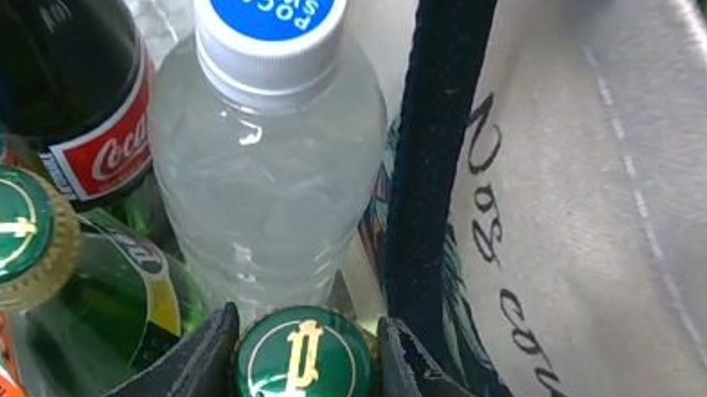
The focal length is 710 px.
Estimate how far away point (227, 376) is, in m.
0.13
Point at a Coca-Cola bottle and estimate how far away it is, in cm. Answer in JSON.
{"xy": [36, 45], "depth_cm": 16.0}
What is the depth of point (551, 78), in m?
0.11
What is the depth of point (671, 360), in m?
0.10
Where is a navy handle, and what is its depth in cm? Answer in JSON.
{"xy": [439, 81], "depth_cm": 12.1}
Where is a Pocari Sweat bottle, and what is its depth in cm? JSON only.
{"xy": [272, 81], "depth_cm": 13.9}
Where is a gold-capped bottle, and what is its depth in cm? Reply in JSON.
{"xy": [2, 234], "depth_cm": 13.4}
